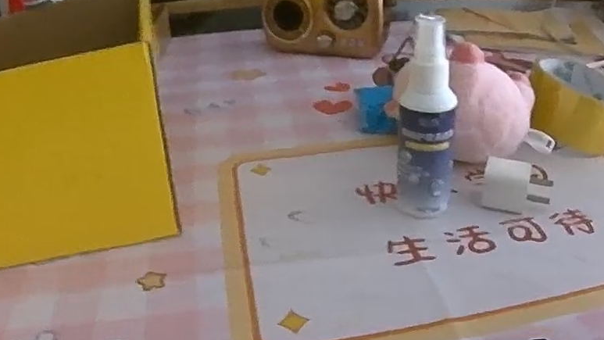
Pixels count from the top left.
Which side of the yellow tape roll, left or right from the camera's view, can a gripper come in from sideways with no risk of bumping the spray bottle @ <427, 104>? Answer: Right.
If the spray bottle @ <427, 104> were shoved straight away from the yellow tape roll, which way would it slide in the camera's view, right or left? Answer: Left.
